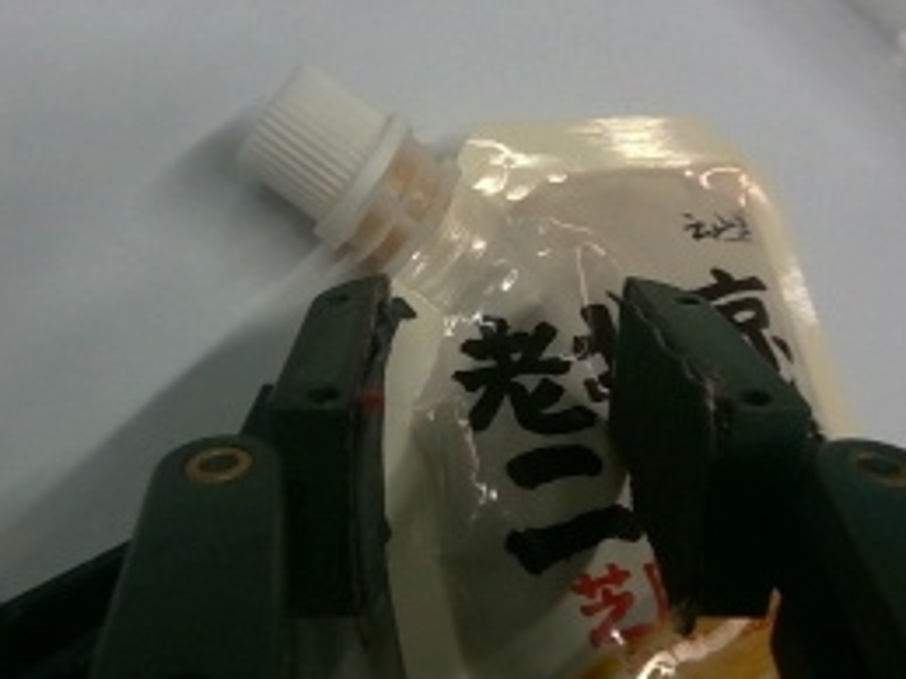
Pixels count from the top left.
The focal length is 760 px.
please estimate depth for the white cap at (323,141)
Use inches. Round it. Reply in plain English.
The white cap at (323,141) sits 4 inches from the camera.
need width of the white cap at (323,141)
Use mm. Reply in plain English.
In reality, the white cap at (323,141) is 20 millimeters wide.
